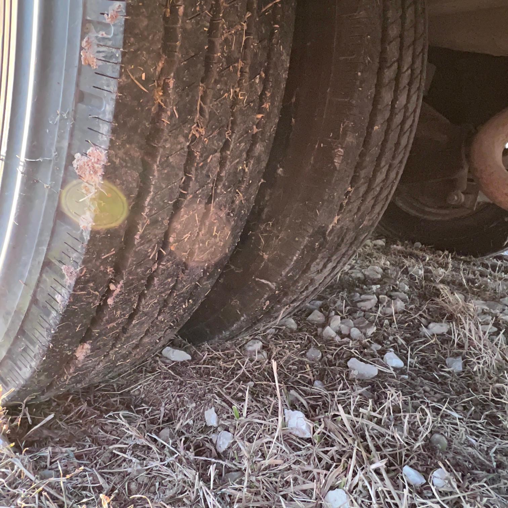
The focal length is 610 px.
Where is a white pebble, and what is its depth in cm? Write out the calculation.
Pixel: (362, 369)
Endpoints: (347, 364), (377, 375)
Apparent size = sqrt((377 - 347)^2 + (375 - 364)^2) = 32 px
Real size: about 4.7 cm
Distance = focal length * real size / apparent size = 610 * 4.7 / 32 = 89.6 cm
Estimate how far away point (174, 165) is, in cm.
58.8
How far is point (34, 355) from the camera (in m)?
0.68
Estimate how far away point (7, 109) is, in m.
0.60
